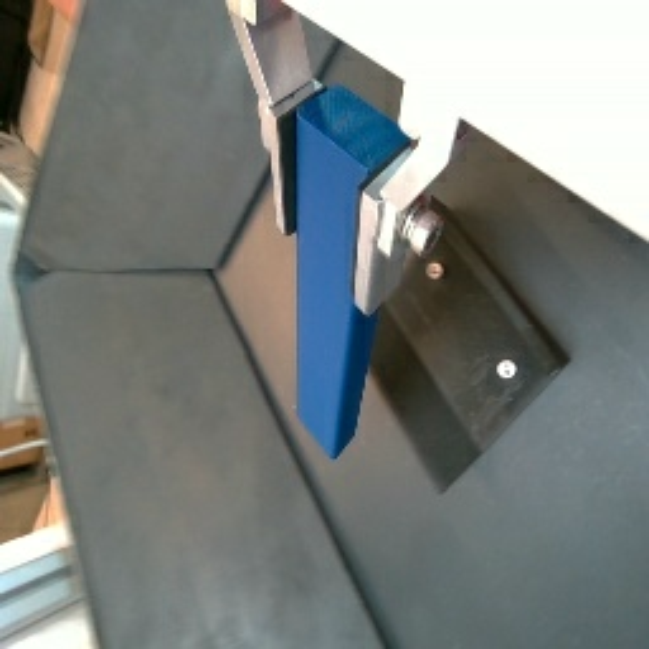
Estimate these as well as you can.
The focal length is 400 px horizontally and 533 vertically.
Compute the depth difference, pixel column 356, row 444 minus pixel column 561, row 574. [meters]
~0.096m.
Which one is closer to the lens, pixel column 632, row 381 or pixel column 249, row 444, in this image?
Pixel column 632, row 381.
Depth reading at pixel column 112, row 373? [meters]
~0.427m.
Less than 0.19m between the lens and pixel column 427, row 358? (Y/N)
N.
